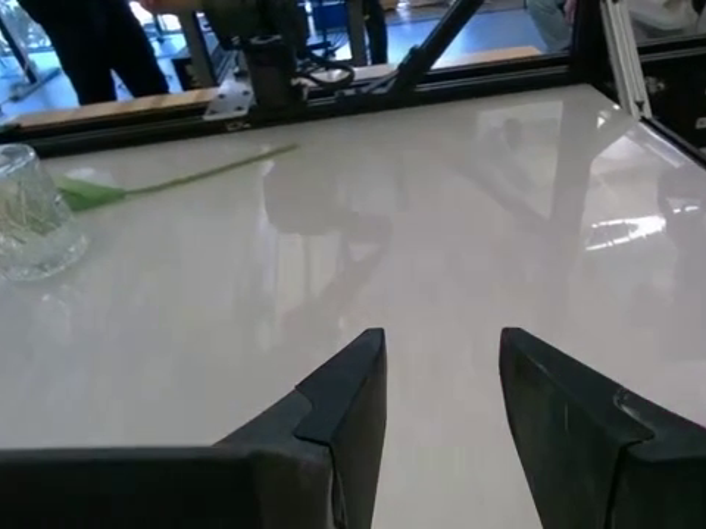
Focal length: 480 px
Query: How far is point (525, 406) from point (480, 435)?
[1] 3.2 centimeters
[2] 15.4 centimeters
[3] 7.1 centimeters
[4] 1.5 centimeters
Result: 2
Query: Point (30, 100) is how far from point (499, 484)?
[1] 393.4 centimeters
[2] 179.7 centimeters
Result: 1
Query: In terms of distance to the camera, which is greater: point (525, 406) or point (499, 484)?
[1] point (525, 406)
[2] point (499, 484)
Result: 2
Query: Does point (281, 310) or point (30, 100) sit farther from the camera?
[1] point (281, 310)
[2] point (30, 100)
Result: 2
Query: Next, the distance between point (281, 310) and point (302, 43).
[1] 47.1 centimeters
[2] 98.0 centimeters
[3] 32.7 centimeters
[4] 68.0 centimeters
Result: 3
